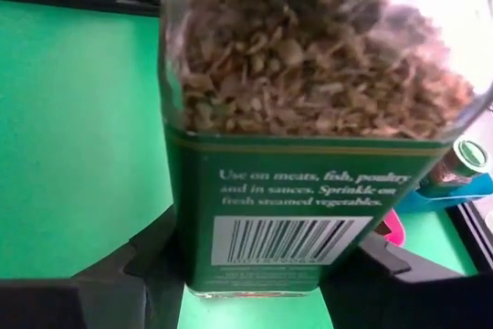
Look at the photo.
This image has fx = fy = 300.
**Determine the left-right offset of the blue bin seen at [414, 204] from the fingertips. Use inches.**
Something like 8 in to the right.

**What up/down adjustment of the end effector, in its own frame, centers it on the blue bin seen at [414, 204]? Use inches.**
Move the gripper 4 in down.

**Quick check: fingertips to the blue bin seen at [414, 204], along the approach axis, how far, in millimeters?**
Still 210 mm.

